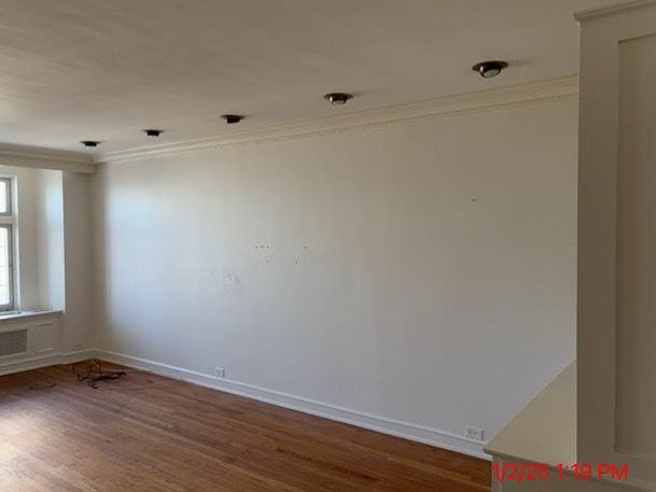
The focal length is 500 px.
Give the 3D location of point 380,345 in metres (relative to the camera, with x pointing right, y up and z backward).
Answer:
(0.41, -0.77, -3.89)

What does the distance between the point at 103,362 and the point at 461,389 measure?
445 cm

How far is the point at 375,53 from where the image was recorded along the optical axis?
2.53 meters

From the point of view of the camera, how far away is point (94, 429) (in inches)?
160

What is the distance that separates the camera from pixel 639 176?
4.35ft

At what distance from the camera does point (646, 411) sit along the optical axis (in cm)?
133

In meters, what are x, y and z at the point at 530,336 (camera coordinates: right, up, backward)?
(1.32, -0.59, -3.27)

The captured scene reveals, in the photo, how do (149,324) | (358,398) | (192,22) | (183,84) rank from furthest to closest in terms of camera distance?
(149,324), (358,398), (183,84), (192,22)

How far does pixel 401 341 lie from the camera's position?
3799 mm

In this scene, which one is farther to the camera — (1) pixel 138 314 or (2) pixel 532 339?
(1) pixel 138 314

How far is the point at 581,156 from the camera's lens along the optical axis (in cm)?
139

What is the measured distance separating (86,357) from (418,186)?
4824mm

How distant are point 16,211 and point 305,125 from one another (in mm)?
4097

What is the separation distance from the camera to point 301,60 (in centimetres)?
263

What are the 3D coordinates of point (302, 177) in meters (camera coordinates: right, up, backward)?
(-0.22, 0.59, -4.28)

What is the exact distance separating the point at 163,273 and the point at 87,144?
1531 millimetres

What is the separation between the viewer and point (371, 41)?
2.36 meters

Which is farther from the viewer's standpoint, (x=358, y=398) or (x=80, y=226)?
(x=80, y=226)

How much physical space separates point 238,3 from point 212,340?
3697 millimetres

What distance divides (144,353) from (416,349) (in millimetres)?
3386

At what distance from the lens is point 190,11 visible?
199cm

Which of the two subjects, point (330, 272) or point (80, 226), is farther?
point (80, 226)

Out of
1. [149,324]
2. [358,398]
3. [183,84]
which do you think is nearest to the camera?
[183,84]
